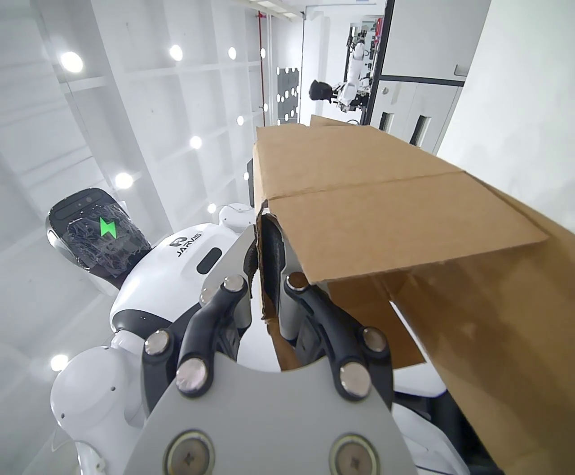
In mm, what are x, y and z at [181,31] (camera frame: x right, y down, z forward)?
(-2062, -4042, 4064)

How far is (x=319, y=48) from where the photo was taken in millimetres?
6630

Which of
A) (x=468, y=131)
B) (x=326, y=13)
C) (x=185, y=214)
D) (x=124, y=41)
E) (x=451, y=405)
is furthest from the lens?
(x=326, y=13)

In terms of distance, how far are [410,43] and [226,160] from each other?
5930mm

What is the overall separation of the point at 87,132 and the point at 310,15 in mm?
7136

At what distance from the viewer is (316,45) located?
21.705 ft

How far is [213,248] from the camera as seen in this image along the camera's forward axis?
43.1 cm

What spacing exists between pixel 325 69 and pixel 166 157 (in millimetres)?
5937

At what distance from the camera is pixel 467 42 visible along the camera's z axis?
0.621 metres

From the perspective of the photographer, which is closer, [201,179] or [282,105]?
[201,179]

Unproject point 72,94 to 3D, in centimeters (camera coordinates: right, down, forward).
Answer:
(-290.3, -188.1, 269.7)

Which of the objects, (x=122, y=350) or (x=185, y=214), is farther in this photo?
(x=185, y=214)

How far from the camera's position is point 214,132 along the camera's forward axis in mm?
5471

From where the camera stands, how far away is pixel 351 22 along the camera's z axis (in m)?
5.877

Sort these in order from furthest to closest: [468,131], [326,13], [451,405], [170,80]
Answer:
1. [326,13]
2. [170,80]
3. [468,131]
4. [451,405]

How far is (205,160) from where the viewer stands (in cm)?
535.3

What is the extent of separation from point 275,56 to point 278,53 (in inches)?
5.81

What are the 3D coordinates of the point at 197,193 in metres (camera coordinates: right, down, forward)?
(-2.119, -0.920, 5.300)

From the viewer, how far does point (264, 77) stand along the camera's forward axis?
7.122 meters

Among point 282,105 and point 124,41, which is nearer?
point 124,41

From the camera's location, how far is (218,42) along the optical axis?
5074mm

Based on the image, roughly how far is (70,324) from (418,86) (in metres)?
4.994

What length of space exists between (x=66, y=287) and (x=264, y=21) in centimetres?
885.0
